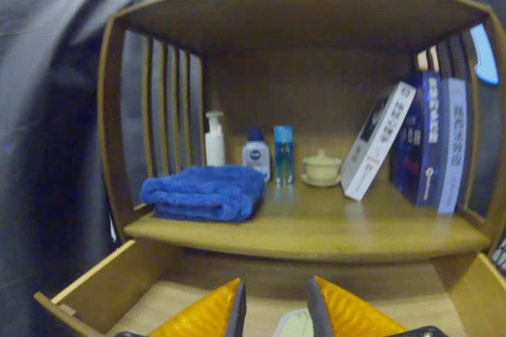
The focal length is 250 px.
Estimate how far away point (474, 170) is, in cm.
29.2
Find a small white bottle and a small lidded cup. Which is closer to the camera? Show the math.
Small white bottle: at (256, 153), depth ≈ 53.4 cm
Small lidded cup: at (322, 167), depth ≈ 48.0 cm
Depths: 48.0 < 53.4
Closer: small lidded cup
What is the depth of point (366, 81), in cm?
50.4
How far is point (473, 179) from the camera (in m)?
0.30
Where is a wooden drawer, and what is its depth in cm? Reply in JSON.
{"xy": [111, 286], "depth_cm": 26.3}
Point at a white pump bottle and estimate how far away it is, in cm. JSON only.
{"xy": [215, 140], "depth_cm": 52.8}
